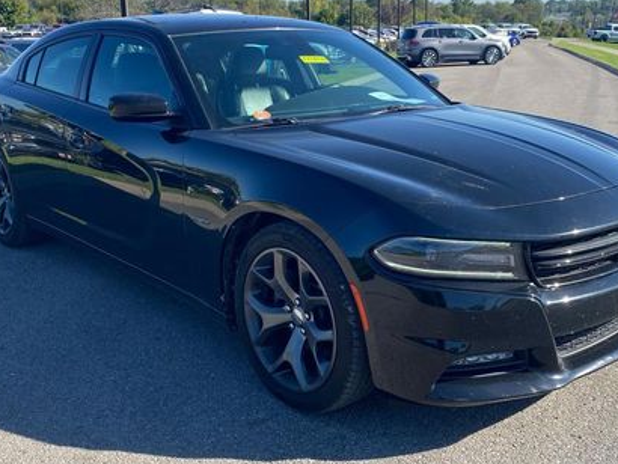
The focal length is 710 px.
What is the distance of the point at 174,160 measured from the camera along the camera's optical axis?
11.4ft

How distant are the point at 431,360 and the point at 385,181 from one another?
71 centimetres

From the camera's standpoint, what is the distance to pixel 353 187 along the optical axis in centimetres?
271

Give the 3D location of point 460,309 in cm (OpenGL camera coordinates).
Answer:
(54, -27, -248)

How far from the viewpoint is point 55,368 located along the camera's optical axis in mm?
3524

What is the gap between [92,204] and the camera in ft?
13.6

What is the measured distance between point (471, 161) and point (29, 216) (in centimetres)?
336

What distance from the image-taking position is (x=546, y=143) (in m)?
3.34

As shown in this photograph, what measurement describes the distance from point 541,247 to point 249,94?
5.94 feet

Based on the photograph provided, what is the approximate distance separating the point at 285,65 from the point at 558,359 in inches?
87.1

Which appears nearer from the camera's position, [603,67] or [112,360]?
[112,360]

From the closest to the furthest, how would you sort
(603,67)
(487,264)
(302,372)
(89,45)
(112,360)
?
(487,264) → (302,372) → (112,360) → (89,45) → (603,67)

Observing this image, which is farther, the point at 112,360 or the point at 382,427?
the point at 112,360

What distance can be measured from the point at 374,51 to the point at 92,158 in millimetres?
1921

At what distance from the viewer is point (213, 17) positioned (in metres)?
4.35

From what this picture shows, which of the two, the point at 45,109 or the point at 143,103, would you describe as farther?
the point at 45,109

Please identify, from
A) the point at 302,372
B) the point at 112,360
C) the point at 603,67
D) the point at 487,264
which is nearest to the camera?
the point at 487,264

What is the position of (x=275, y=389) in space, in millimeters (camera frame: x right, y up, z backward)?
(-148, -694, -3127)

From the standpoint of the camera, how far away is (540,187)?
2.76 metres

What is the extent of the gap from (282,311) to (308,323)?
149mm

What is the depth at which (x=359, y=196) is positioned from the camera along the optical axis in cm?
267

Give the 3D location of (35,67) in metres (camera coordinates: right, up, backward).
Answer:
(-1.91, 1.16, -5.03)

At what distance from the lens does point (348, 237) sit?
2.63 metres
